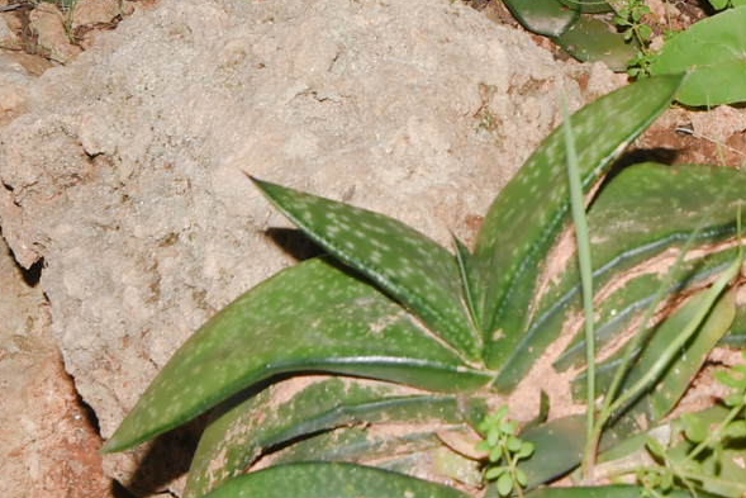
Query: Can you see whether the gray rock at x=266, y=117 or the small weed sprout at x=505, y=466 is farther from the camera? Tell me briefly.
Result: The gray rock lies farther out.
Query: Is the breadth of the thick green leaf at x=293, y=345 smaller than 20 mm?
Result: no
